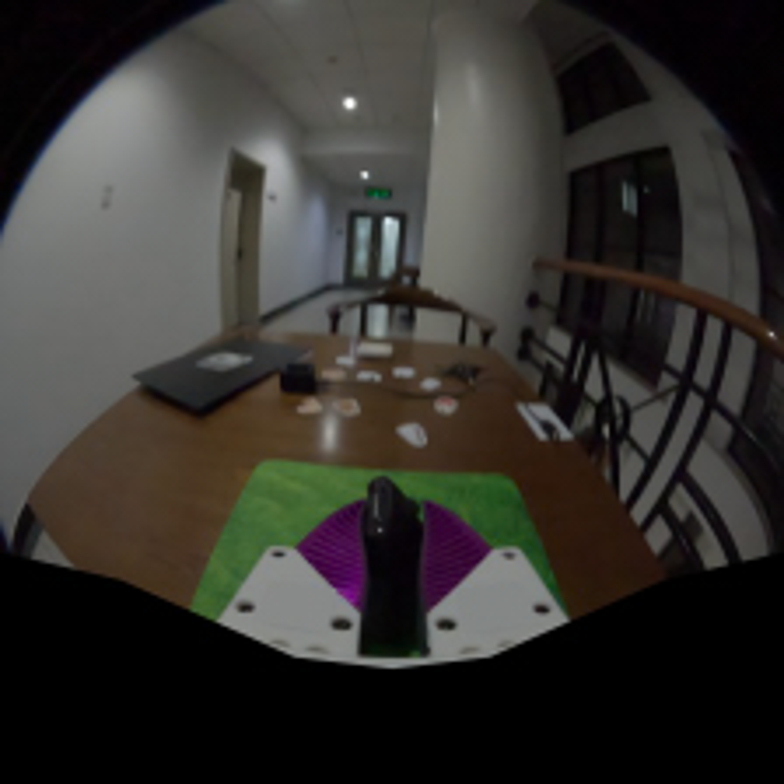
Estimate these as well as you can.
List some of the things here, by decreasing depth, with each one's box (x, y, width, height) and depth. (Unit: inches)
- wooden chair: [329, 287, 168, 59], 51.4 in
- white sticker: [434, 396, 24, 20], 17.3 in
- white card: [518, 402, 56, 39], 17.2 in
- small black box: [280, 364, 35, 32], 16.7 in
- black laptop: [133, 340, 175, 73], 16.2 in
- white sticker: [332, 399, 28, 17], 16.0 in
- white sticker: [298, 399, 24, 17], 15.5 in
- white card: [396, 424, 31, 24], 14.1 in
- green mat: [192, 462, 375, 158], 9.3 in
- purple ribbed disc: [420, 500, 70, 112], 4.1 in
- purple ribbed disc: [298, 500, 66, 109], 4.1 in

